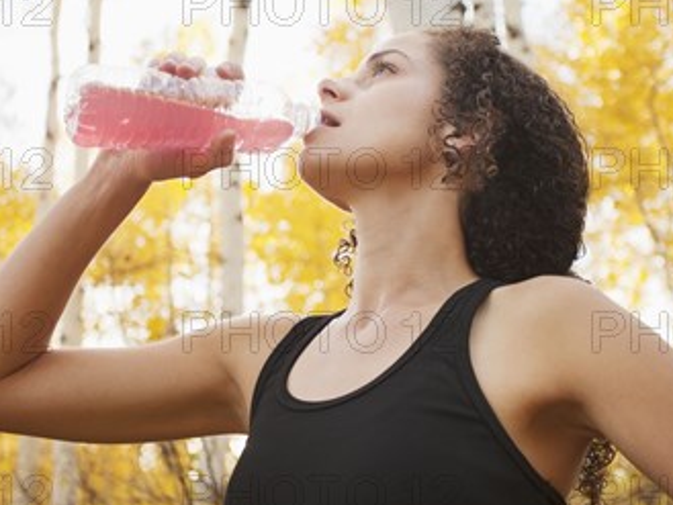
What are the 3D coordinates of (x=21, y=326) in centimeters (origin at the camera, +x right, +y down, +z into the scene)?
(-57, 13, 206)

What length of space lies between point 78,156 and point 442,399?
9.86 m

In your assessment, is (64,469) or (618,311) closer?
(618,311)

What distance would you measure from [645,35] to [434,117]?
857 centimetres

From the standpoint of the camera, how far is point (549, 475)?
5.34ft

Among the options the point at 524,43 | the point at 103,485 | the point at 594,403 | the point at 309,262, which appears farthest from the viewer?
the point at 309,262

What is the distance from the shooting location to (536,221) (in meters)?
2.04

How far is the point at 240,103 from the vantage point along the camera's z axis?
95.5 inches

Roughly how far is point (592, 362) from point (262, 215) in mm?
12987

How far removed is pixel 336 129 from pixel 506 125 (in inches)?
13.3

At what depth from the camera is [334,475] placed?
1.58 meters

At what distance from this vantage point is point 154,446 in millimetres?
4977

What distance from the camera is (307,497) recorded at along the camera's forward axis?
63.2 inches

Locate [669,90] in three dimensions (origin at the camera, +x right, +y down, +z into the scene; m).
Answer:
(3.10, -1.50, 10.32)

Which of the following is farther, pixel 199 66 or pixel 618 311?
pixel 199 66

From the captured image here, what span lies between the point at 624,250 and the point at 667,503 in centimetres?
963

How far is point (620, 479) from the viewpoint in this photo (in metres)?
7.27

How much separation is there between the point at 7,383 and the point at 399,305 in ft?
2.46

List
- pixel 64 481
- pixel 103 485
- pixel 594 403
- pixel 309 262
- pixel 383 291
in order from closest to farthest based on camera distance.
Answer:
1. pixel 594 403
2. pixel 383 291
3. pixel 103 485
4. pixel 64 481
5. pixel 309 262

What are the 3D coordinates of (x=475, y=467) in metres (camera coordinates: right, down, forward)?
(0.19, 0.29, 1.53)

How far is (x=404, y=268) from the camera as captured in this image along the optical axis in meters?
1.95

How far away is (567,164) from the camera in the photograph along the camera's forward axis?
2.12m
